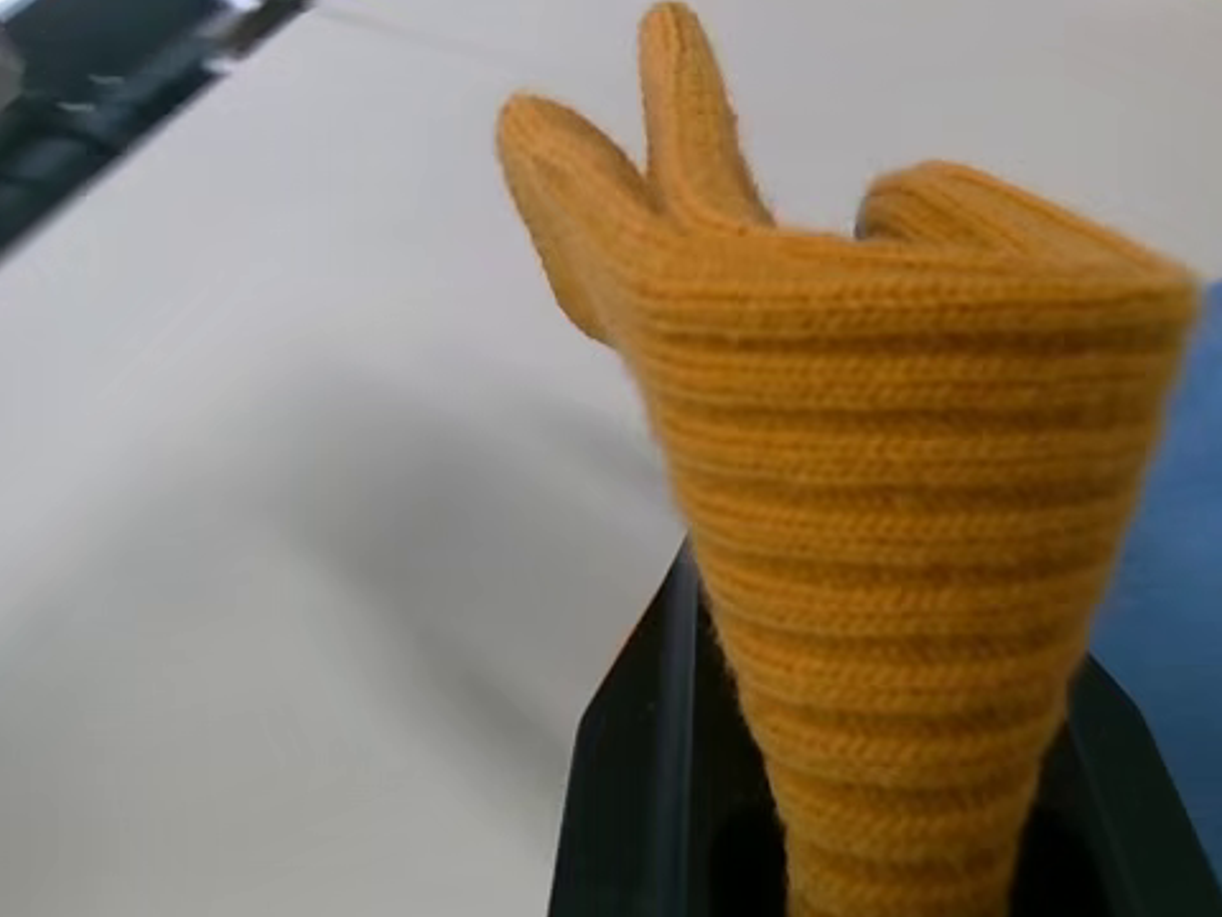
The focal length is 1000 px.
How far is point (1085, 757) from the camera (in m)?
0.063
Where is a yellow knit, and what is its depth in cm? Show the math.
Pixel: (905, 528)
Edge pixels: (696, 554), (1176, 371)
Size in the image = √((1176 − 696)² + (554 − 371)²) = 514 px
Real size ≈ 2.9 cm
Depth = focal length × real size / size in the image = 1000 × 2.9 / 514 = 5.6 cm
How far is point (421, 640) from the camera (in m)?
0.290
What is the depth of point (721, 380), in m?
0.053
